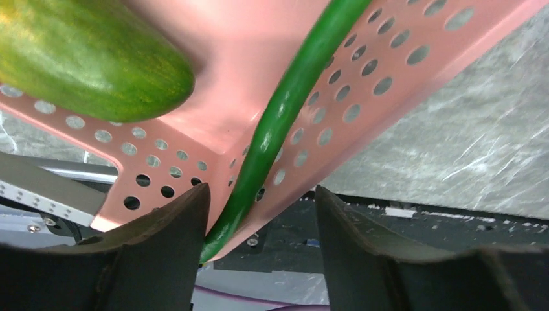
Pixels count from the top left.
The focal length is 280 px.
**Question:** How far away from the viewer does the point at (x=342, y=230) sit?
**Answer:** It's about 0.09 meters away.

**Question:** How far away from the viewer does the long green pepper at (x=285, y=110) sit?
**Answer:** It's about 0.10 meters away.

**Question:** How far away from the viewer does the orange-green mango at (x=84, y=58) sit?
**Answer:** It's about 0.12 meters away.

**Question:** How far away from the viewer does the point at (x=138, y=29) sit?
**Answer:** It's about 0.13 meters away.

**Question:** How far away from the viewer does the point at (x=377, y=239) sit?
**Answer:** It's about 0.08 meters away.

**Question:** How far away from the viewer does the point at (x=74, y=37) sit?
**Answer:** It's about 0.11 meters away.

